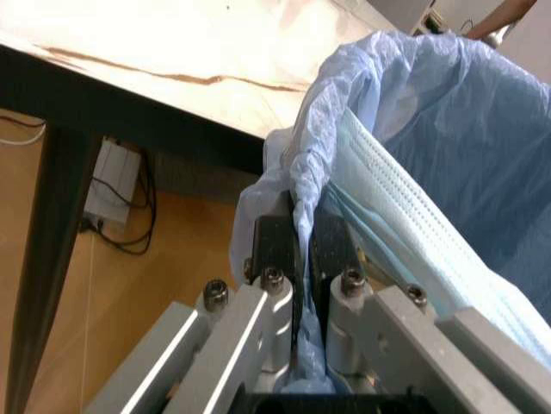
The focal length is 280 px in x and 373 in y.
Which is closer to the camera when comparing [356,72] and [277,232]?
[277,232]

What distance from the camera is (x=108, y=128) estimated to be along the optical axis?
19.5cm

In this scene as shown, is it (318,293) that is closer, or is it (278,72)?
(318,293)

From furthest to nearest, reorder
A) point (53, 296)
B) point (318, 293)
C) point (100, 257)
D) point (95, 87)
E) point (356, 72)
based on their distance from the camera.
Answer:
point (100, 257) > point (53, 296) > point (95, 87) > point (356, 72) > point (318, 293)

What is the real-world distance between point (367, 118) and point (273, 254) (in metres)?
0.090

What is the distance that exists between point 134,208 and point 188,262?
0.243m

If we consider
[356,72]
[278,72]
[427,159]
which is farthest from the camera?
[278,72]

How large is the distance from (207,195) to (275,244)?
1125 mm

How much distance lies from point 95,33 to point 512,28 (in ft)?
5.137

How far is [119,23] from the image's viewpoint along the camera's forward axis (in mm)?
201

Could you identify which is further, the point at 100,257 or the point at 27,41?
the point at 100,257

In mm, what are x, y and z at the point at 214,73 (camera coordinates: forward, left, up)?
(238, 50, 86)

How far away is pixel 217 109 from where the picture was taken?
0.714ft

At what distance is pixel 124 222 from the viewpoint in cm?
91.2

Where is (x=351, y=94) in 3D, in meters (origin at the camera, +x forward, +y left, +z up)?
(0.138, -0.039, 0.042)

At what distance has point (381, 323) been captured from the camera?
0.242ft

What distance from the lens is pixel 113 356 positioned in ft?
2.523

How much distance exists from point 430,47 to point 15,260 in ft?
3.285

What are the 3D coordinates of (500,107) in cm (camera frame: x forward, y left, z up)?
(16.8, -13.8, 4.5)

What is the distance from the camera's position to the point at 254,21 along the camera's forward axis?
333 mm

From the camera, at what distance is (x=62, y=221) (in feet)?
1.008

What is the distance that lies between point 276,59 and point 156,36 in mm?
140

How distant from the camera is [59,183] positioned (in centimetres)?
28.1
